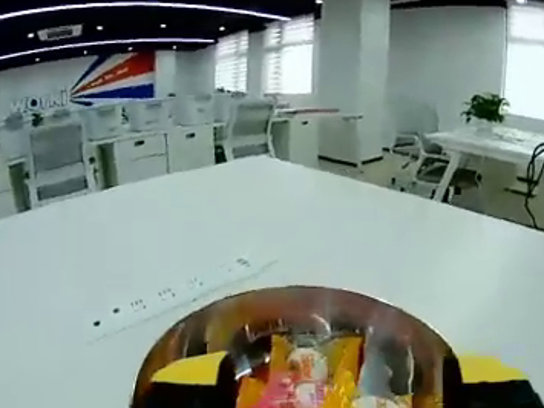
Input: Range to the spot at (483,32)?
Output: ~11.1 ft
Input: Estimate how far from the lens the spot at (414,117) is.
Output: ~9.0 ft
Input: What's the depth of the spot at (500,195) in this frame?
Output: ~9.5 ft
